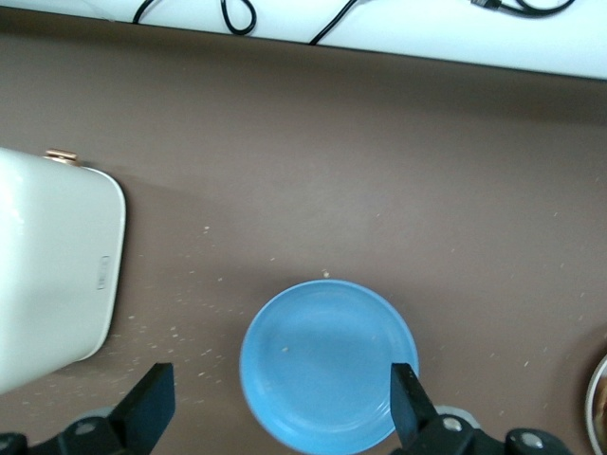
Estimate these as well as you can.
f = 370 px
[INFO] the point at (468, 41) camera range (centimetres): 43.7
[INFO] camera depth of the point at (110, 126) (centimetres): 45.6
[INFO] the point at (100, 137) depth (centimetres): 45.7
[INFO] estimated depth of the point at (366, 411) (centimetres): 42.3
